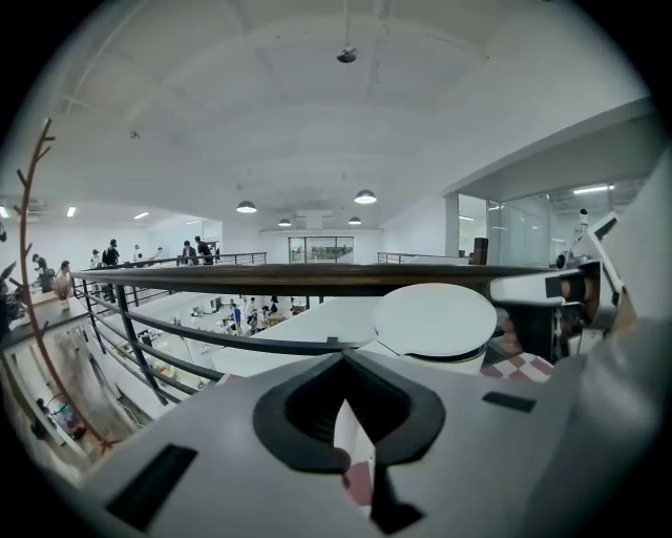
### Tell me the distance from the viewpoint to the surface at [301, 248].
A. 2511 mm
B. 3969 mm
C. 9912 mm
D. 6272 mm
D. 6272 mm

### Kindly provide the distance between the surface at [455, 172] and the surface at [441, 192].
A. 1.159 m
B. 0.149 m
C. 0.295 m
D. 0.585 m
D. 0.585 m

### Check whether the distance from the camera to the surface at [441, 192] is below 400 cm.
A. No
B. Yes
B. Yes

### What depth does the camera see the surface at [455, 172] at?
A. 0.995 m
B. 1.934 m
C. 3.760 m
B. 1.934 m

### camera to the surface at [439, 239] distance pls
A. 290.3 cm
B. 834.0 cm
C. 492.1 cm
A. 290.3 cm

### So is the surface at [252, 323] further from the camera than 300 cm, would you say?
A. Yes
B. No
A. Yes

